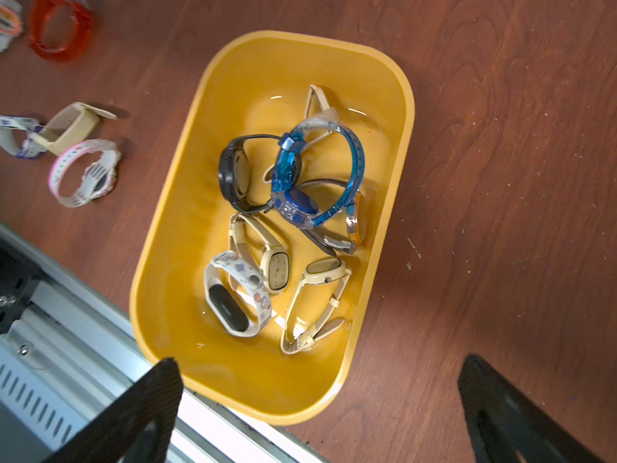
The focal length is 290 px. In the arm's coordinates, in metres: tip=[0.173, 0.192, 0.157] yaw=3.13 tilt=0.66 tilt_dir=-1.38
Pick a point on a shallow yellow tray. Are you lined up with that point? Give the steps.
Shallow yellow tray: pixel (280, 60)
Where the gripper would land if it went straight down: (351, 311)
Offset right in the image ≈ -0.053 m
Offset up in the image ≈ 0.187 m
Image right, in the arm's axes = (cos(yaw), sin(yaw)) = (cos(3.13), sin(3.13)) = (-1.000, 0.012)
Image up, in the arm's axes = (-sin(yaw), cos(yaw)) = (-0.012, -1.000)
Move = offset right × image right + offset up × image up = -0.053 × (-1.000, 0.012) + 0.187 × (-0.012, -1.000) = (0.051, -0.188) m
Goal = tip + move = (0.173, 0.192) + (0.051, -0.188) = (0.224, 0.004) m
Distance to move = √(0.051² + (-0.188)²) = 0.195 m
Lined up (within 0.02 m)? 0.195 ≥ 0.02, so no
